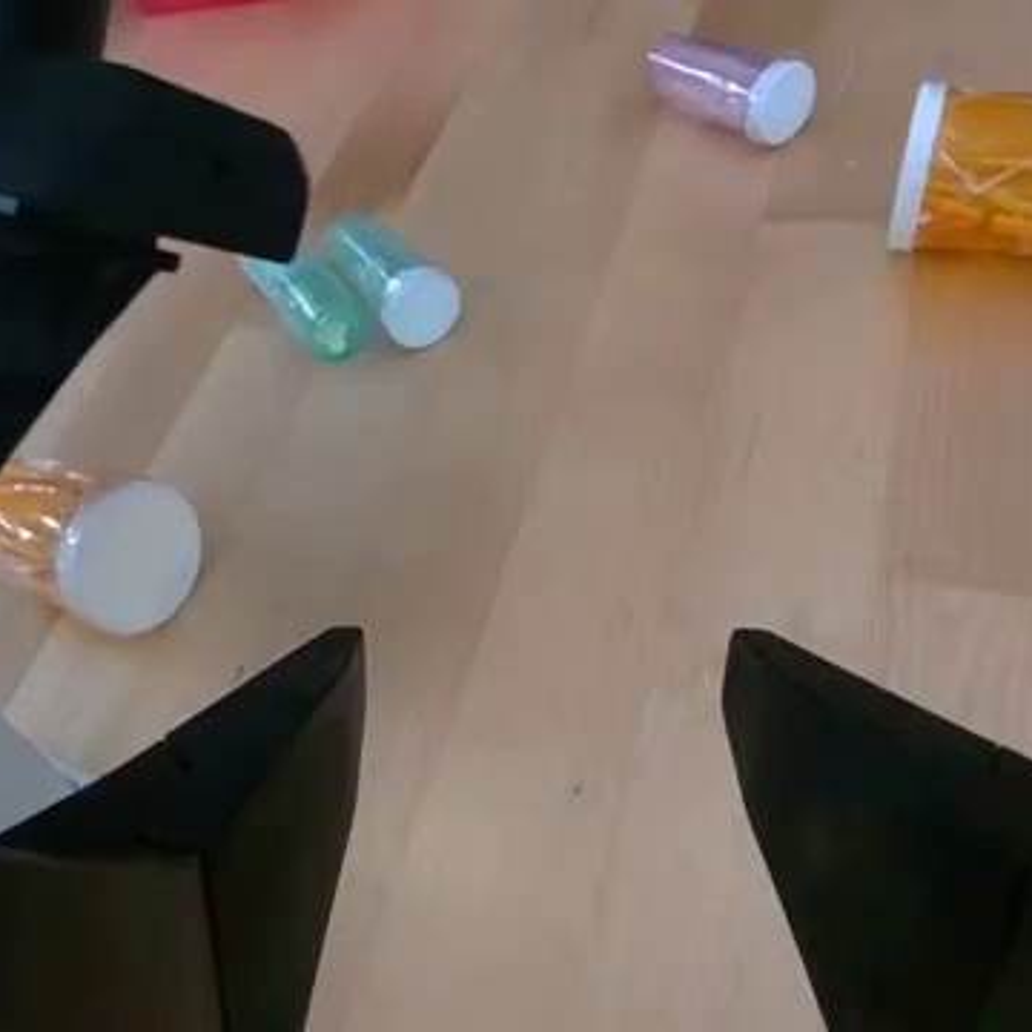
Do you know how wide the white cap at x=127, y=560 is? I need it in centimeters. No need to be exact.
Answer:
4cm
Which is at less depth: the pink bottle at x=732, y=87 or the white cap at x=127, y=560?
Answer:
the white cap
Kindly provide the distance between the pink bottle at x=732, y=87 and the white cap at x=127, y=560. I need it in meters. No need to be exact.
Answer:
0.27m
